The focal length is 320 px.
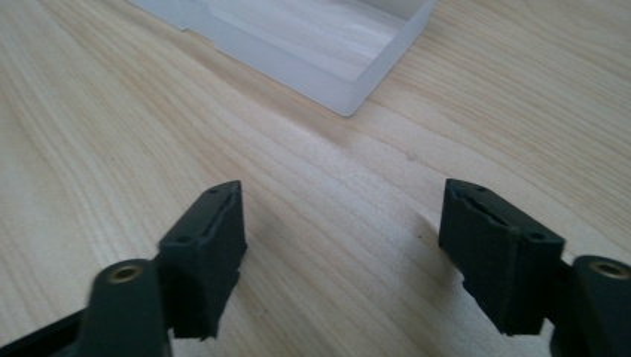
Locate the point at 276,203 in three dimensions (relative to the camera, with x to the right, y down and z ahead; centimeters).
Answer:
(-1.3, 0.9, 11.2)

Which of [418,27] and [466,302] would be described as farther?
[418,27]

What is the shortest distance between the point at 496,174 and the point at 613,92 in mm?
71

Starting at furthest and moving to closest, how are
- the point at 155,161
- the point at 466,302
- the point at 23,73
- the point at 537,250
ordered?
the point at 23,73 → the point at 155,161 → the point at 466,302 → the point at 537,250

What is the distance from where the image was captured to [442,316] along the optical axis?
0.311 feet

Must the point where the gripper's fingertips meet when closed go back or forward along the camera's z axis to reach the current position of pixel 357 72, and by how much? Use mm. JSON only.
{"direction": "forward", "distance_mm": 28}

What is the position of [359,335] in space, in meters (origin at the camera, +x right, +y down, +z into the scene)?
(0.013, 0.045, 0.092)

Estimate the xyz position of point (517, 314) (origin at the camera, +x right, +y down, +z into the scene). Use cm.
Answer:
(4.2, 2.8, 6.6)

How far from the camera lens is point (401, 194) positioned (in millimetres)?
113

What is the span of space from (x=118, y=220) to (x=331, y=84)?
8.9 centimetres

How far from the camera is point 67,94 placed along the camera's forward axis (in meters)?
0.135

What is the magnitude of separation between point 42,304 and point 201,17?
0.128 meters

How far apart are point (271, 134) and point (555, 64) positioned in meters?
0.130

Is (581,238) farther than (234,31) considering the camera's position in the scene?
No

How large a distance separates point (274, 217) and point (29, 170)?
3.69 inches

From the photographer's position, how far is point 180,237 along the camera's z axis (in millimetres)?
63

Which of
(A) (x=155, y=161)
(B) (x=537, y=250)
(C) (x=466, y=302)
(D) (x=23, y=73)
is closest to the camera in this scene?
(B) (x=537, y=250)

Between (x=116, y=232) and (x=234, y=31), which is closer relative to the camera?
(x=116, y=232)

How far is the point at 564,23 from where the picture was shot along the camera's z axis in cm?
15.6

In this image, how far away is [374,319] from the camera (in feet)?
0.310

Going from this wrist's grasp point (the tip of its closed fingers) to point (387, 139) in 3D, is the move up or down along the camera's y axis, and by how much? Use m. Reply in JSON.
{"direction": "up", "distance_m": 0.022}

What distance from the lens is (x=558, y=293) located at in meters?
0.063

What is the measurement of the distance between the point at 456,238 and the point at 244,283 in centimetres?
6.2

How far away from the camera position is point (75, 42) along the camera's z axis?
0.151 m

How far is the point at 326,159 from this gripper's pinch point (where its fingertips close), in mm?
16

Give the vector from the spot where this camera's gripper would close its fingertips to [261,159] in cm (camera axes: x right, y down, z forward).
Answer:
(-2.9, -1.3, 0.8)

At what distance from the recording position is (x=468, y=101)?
133 mm
